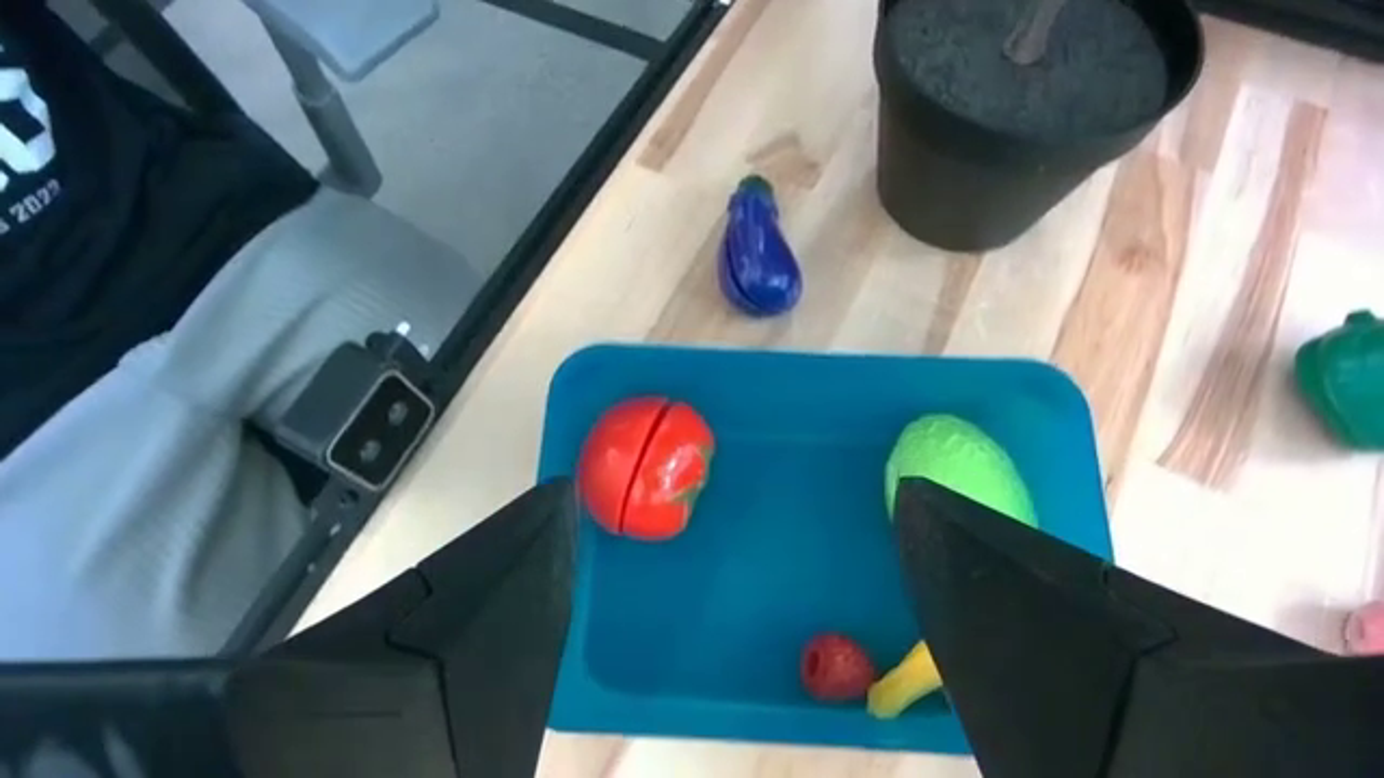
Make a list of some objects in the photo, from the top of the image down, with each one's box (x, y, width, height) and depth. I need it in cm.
- black plant pot: [874, 0, 331, 253]; 28.4 cm
- purple toy eggplant: [718, 175, 84, 141]; 30.9 cm
- dark green toy pepper: [1295, 311, 89, 139]; 27.9 cm
- blue tray: [538, 346, 574, 408]; 27.5 cm
- red toy tomato: [577, 398, 137, 142]; 24.9 cm
- light green toy vegetable: [884, 415, 154, 112]; 25.4 cm
- small red toy fruit: [800, 633, 76, 69]; 25.0 cm
- yellow toy banana: [867, 642, 76, 78]; 23.7 cm

